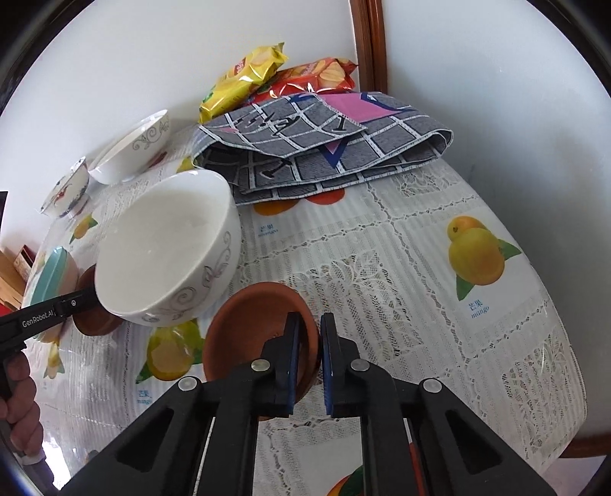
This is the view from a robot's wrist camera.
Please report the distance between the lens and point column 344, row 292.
approx. 15 cm
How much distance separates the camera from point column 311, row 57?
approx. 38 cm
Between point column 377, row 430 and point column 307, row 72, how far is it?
approx. 42 cm
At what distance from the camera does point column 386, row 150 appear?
approx. 18 cm
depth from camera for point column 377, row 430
approx. 5 cm
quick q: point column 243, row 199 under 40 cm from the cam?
yes
